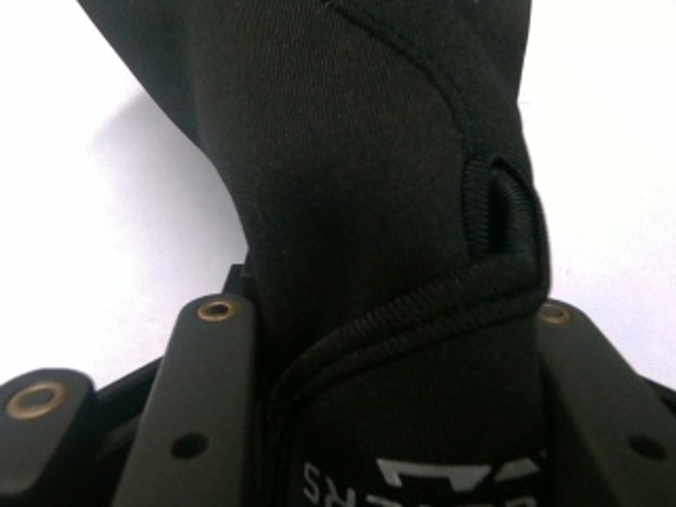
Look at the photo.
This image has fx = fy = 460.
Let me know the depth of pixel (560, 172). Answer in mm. 151
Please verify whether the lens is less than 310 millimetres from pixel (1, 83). Yes
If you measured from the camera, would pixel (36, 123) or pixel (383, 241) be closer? pixel (383, 241)
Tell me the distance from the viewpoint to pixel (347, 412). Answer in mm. 64
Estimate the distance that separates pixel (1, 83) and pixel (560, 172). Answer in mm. 185
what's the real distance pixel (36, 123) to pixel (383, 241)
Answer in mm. 136
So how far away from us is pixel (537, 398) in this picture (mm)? 64
